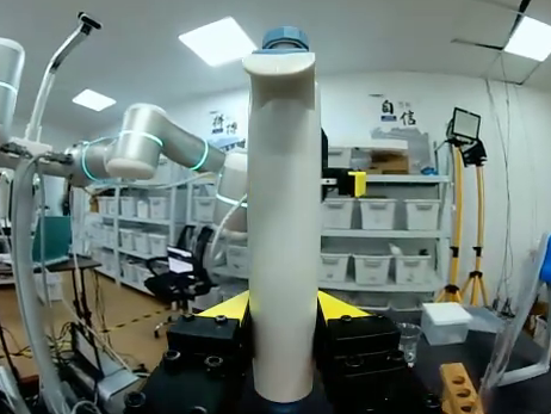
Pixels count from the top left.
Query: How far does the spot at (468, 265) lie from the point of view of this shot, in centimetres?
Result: 183.3 cm
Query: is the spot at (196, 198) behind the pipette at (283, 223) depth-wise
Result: yep
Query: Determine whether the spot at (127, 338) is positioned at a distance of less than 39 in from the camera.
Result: nope
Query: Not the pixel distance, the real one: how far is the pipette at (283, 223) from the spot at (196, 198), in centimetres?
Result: 236.7 cm
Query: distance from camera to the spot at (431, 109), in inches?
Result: 82.0 in
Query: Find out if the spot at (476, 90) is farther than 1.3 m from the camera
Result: yep
